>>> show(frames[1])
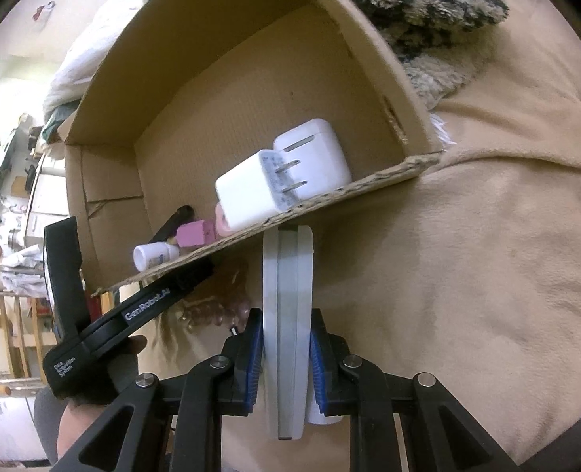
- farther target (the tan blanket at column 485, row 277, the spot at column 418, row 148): The tan blanket at column 485, row 277.
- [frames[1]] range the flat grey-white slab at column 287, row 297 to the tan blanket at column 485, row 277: 109 millimeters.
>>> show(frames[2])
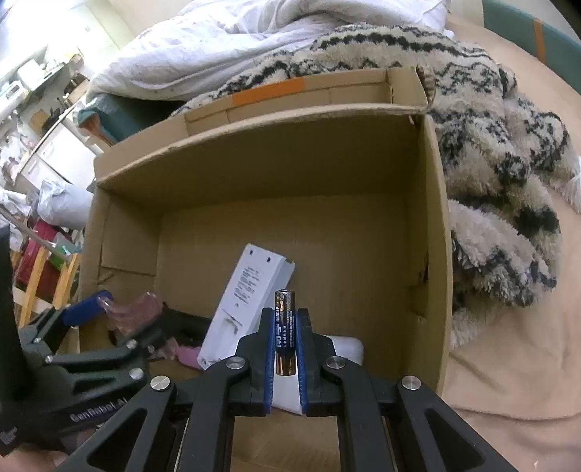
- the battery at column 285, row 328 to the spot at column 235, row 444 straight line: 165 millimeters.
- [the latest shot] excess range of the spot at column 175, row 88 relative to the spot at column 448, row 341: 338 millimeters.
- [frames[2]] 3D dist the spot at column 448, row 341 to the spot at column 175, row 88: 582 millimeters.
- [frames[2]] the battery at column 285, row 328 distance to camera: 108 millimeters.
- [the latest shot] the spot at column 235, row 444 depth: 160 millimeters.
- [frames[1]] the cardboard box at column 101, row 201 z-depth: 215 millimeters.
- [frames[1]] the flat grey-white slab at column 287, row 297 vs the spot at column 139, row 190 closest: The flat grey-white slab at column 287, row 297.
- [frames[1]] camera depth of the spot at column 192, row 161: 219 millimeters.
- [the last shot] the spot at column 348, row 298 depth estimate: 188 millimeters.
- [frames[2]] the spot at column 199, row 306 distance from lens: 234 millimeters.
